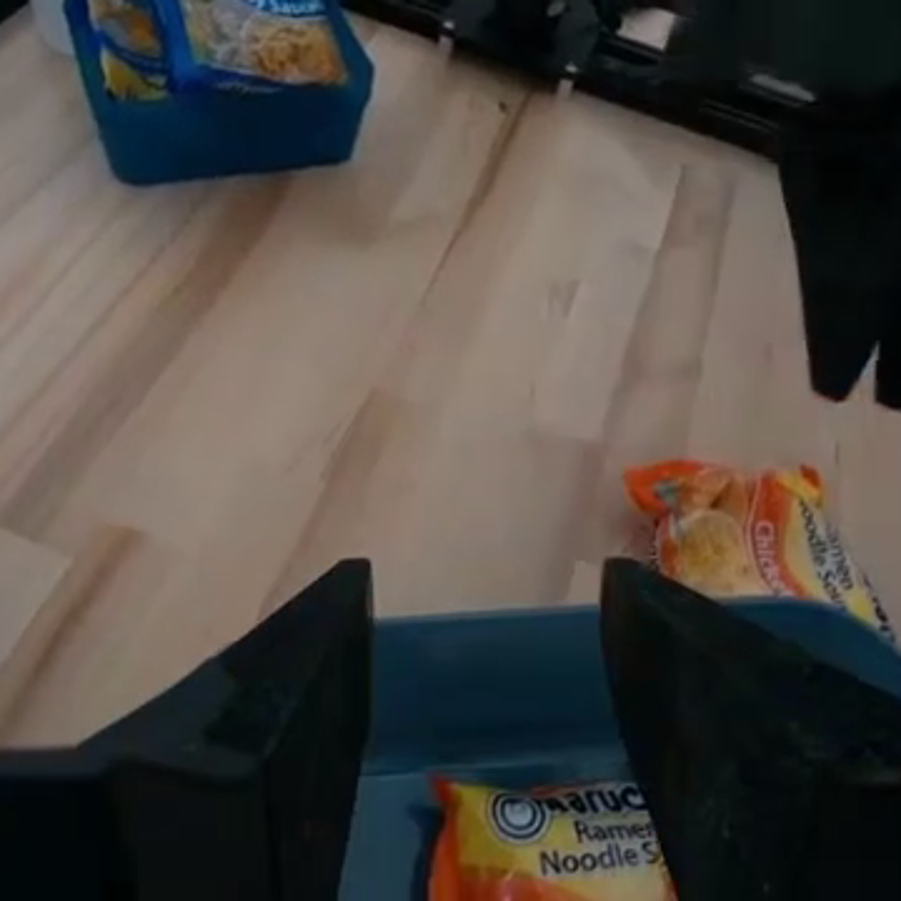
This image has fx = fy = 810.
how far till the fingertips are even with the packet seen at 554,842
Approx. 14.7 cm.
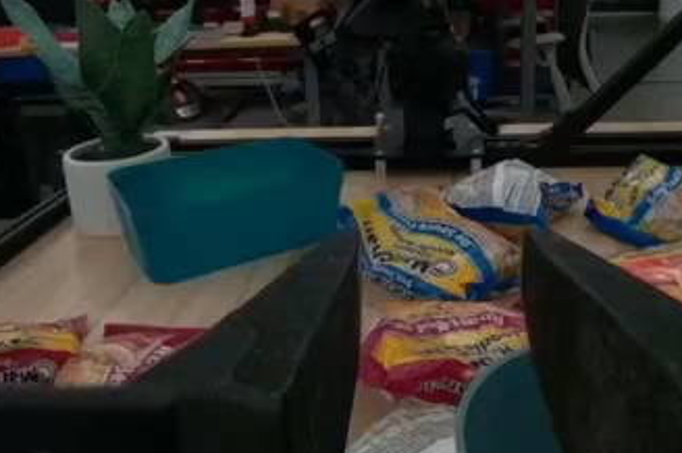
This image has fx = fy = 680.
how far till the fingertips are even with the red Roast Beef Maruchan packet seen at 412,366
Approx. 17.8 cm.
